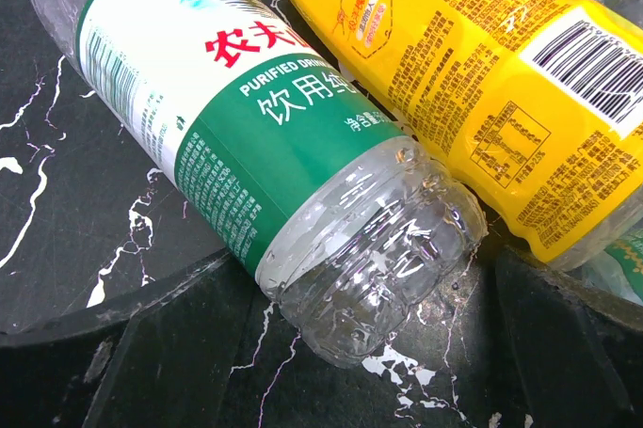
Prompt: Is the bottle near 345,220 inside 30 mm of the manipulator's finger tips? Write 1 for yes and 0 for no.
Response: 0

